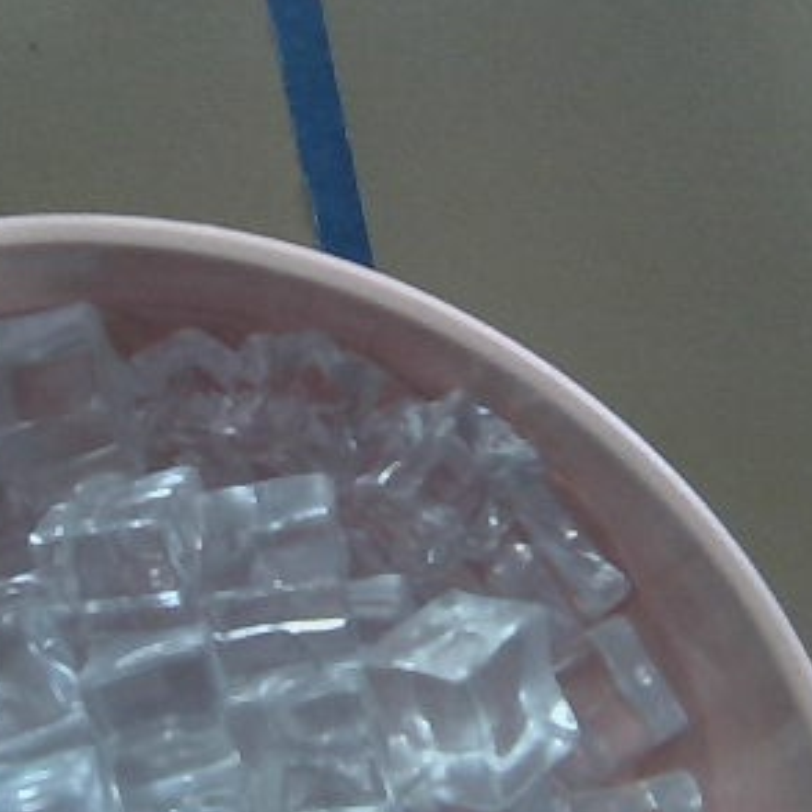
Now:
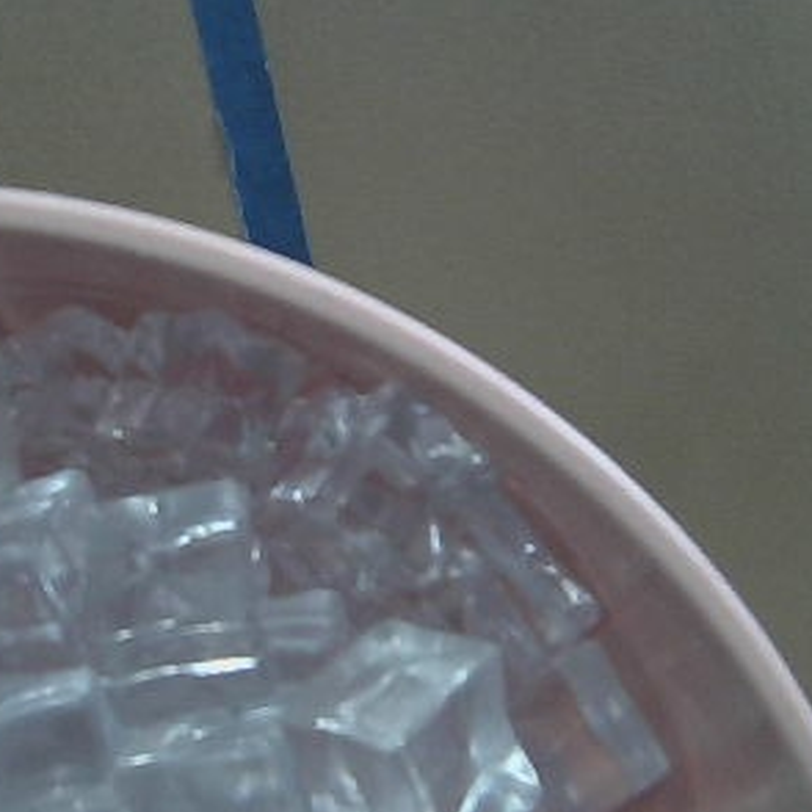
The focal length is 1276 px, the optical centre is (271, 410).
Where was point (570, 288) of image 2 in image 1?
[603, 328]
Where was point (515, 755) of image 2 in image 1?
[558, 706]
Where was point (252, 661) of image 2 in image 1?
[337, 622]
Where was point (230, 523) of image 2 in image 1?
[321, 508]
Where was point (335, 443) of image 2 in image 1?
[410, 442]
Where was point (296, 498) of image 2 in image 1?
[379, 481]
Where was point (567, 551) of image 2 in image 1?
[604, 536]
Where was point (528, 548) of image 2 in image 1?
[570, 534]
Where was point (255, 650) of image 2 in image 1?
[340, 612]
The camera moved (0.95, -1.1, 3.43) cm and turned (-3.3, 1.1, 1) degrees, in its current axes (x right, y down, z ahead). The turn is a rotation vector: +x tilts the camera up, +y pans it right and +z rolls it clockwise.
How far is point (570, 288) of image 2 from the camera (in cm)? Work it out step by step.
In image 1: (603, 328)
Lens distortion: small
With the camera's turn undone = (603, 328) rotated by (3.3, -1.1, -1) degrees = (577, 249)
Disparity in y = 249 - 288 = -39 px
Pixels from centre = 249 - 410 = -161 px
Depth = (focal length · move down - pixels from centre · move ahead) / disparity = (1276 · (-1.1) - (-161) · 3.43) / (-39) = (-1403.6 - (-552.23)) / (-39) = -851.37 / (-39) = 21.8 cm
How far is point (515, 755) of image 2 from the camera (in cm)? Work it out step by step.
In image 1: (558, 706)
Lens distortion: small
With the camera's turn undone = (558, 706) rotated by (3.3, -1.1, -1) degrees = (534, 624)
Disparity in y = 624 - 755 = -131 px
Pixels from centre = 624 - 410 = 214 px
Depth = (focal length · move down - pixels from centre · move ahead) / disparity = (1276 · (-1.1) - 214 · 3.43) / (-131) = (-1403.6 - 734.02) / (-131) = -2137.62 / (-131) = 16.3 cm
